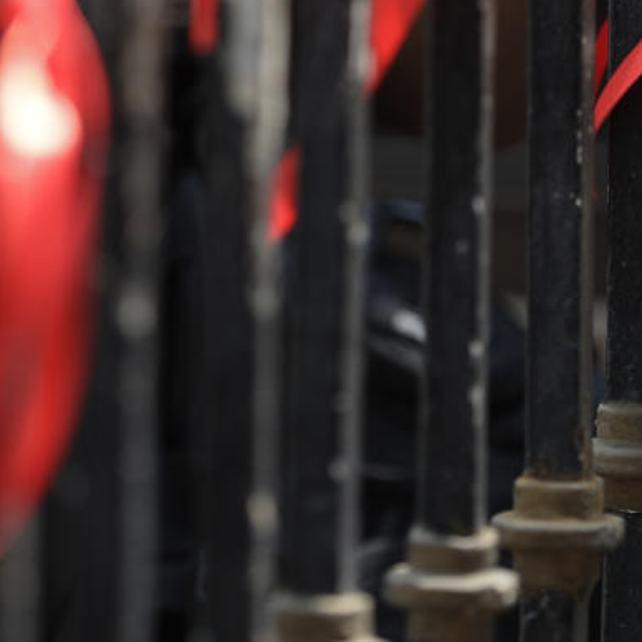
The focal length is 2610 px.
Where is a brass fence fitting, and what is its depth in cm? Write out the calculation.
Location: (558, 533)
Endpoints: (546, 477), (570, 593)
Span in pixels = sqrt((570 - 546)^2 + (593 - 477)^2) = 118 px
Physical span: about 4.5 cm
Depth = focal length * physical span / span in pixels = 2610 * 4.5 / 118 = 99.5 cm
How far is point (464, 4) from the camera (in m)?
1.04
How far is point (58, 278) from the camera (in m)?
1.25
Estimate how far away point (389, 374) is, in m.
1.48
